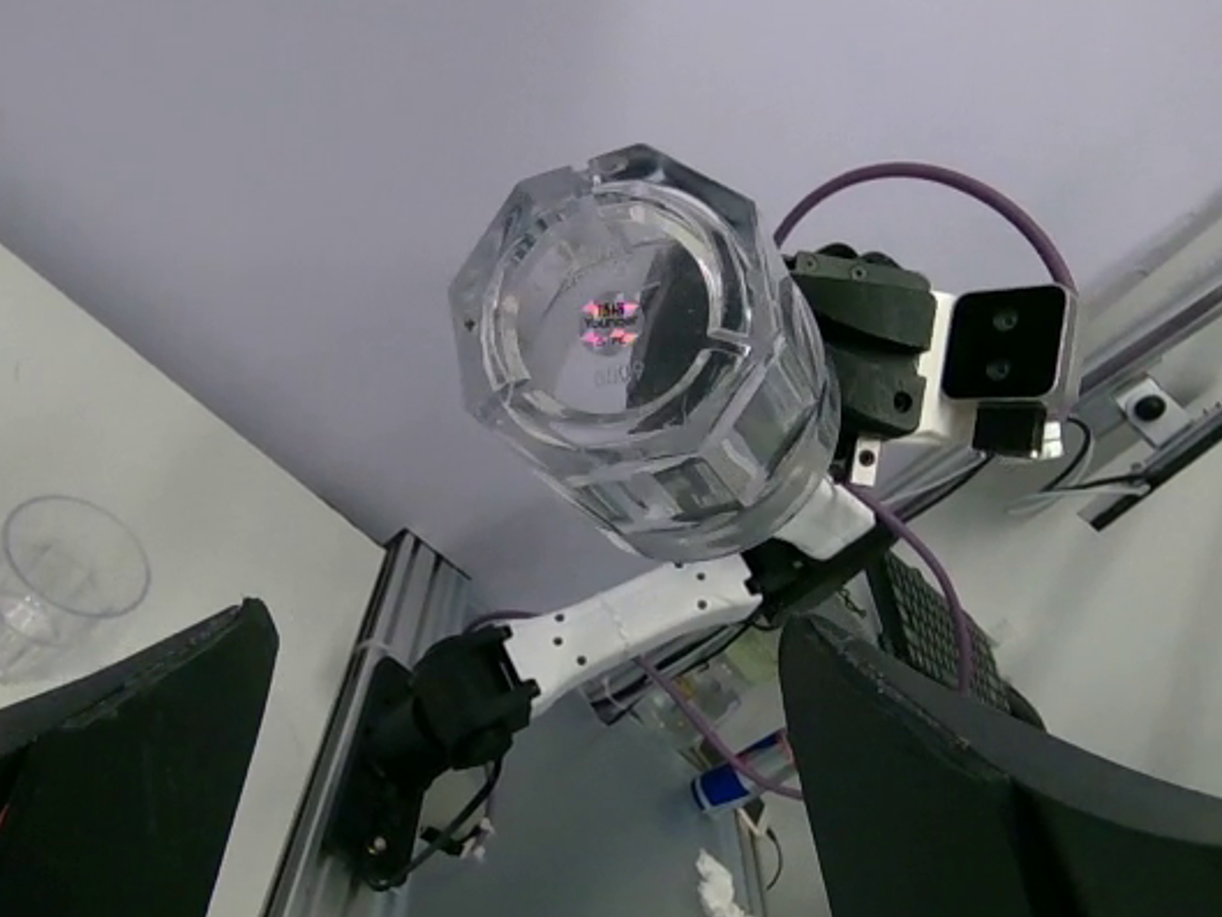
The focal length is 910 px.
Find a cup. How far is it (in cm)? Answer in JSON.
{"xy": [65, 569], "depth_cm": 53.6}
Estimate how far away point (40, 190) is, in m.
0.76
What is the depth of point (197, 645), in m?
0.12
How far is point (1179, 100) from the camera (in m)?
0.73
